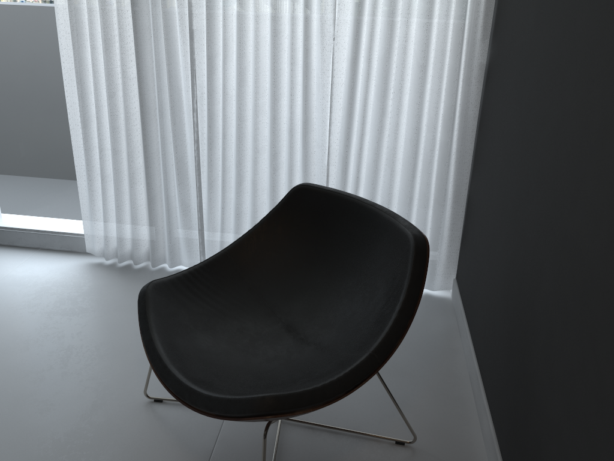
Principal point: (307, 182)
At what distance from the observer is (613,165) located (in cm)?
98

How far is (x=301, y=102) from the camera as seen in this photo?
2.33m

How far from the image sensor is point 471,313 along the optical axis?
2.09 m

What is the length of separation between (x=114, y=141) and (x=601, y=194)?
206 cm

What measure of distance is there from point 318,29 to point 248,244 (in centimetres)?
93

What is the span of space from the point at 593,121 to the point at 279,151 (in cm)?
149

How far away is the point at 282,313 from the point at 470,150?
109 centimetres

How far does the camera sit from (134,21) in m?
2.23

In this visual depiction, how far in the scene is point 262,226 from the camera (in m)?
1.94

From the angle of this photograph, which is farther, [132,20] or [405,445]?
[132,20]

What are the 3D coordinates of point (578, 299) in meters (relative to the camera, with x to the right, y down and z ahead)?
(0.56, 0.24, 1.09)

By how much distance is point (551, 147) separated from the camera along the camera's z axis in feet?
4.33

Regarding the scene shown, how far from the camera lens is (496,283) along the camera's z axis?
5.73 feet

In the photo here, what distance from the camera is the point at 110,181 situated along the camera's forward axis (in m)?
2.59

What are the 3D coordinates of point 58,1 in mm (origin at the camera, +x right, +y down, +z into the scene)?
(-1071, -782, 2282)

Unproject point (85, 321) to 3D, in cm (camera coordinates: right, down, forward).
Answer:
(-94, 59, 225)

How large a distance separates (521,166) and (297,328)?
87 centimetres

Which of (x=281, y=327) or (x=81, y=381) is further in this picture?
(x=81, y=381)

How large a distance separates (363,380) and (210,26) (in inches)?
60.1

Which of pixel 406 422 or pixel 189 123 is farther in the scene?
pixel 189 123

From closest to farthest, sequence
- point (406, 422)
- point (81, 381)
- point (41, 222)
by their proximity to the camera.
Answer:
point (406, 422), point (81, 381), point (41, 222)

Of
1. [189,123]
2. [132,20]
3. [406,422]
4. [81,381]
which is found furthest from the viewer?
[189,123]

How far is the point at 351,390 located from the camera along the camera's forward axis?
1354mm
